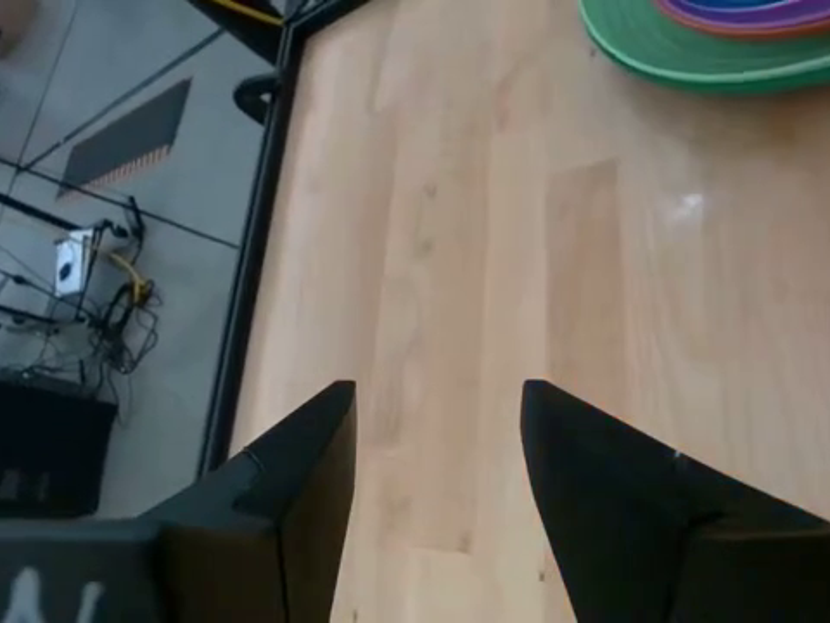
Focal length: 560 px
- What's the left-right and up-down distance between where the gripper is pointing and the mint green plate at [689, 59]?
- Right: 15.7 cm, up: 8.5 cm.
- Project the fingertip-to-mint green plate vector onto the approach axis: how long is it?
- 24.5 cm.
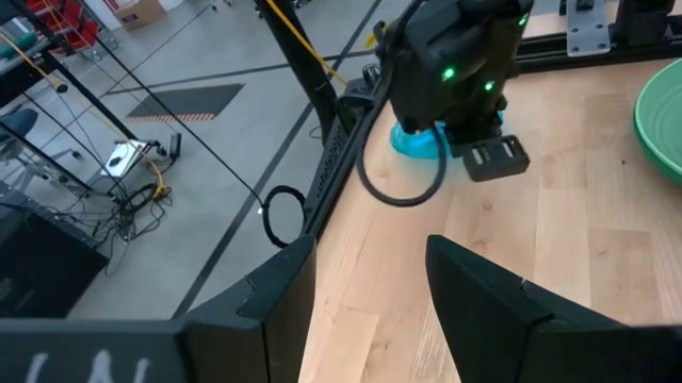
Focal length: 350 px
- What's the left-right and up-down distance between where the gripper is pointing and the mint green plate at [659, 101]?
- Right: 32.9 cm, up: 2.5 cm.
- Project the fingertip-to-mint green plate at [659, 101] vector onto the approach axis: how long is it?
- 28.6 cm.
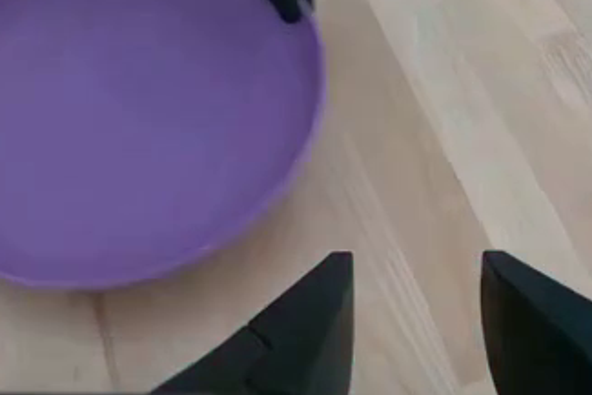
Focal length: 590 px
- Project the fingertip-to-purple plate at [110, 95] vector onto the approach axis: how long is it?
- 19.3 cm.
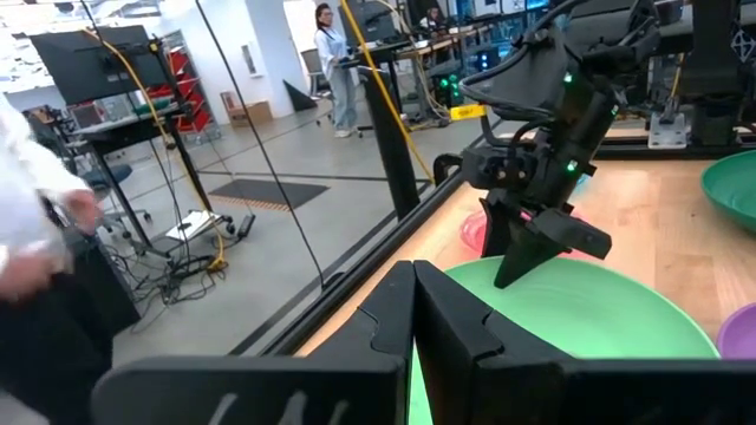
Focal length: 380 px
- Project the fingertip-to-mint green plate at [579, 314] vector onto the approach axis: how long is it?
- 19.0 cm.
